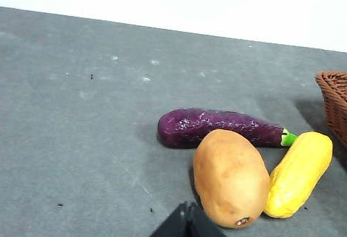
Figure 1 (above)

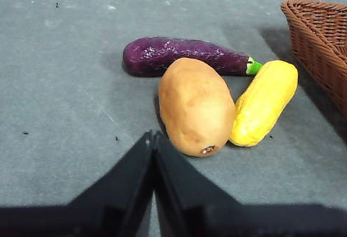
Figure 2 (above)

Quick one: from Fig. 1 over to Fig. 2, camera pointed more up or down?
Down.
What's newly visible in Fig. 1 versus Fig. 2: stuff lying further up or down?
Up.
